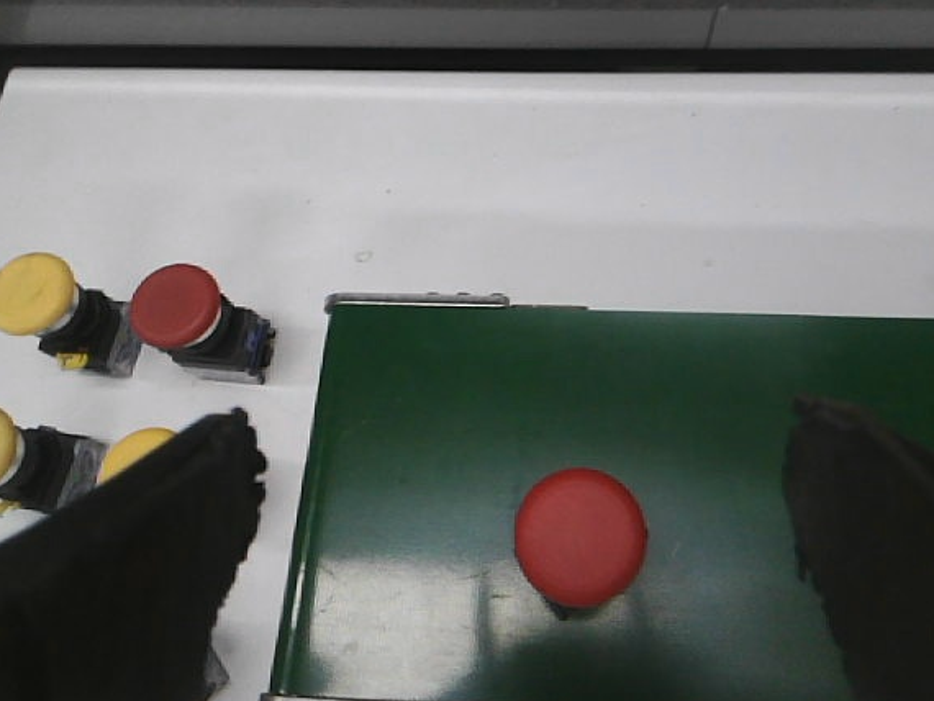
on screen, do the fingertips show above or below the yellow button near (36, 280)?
Below.
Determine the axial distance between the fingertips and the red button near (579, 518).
4.6 inches.
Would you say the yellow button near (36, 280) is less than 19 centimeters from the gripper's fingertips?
No.
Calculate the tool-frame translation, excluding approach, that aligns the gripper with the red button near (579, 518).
0.8 inches right / 3.5 inches down.
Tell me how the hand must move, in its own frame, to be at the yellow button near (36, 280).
7.9 inches left / 2.0 inches down / 9.0 inches forward.
